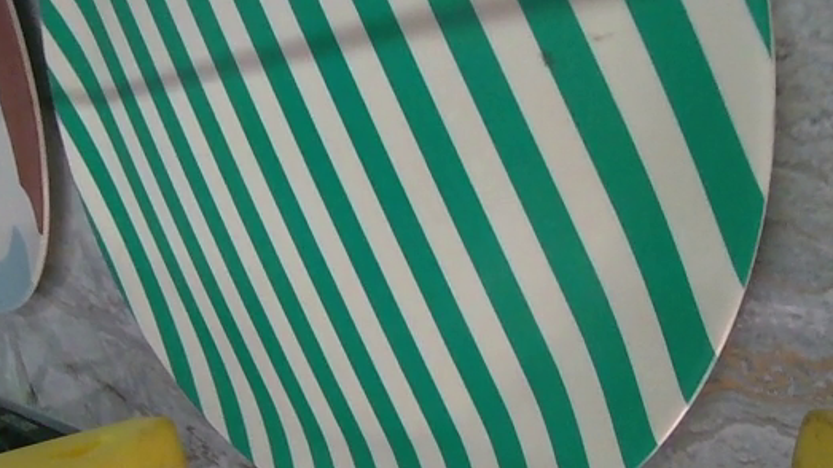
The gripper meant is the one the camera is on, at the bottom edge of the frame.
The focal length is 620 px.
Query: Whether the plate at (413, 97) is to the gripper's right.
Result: no
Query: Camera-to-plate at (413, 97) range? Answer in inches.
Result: 5.8 inches
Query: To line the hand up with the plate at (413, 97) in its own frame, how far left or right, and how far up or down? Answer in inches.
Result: 0.7 inches to the left and 1.3 inches up
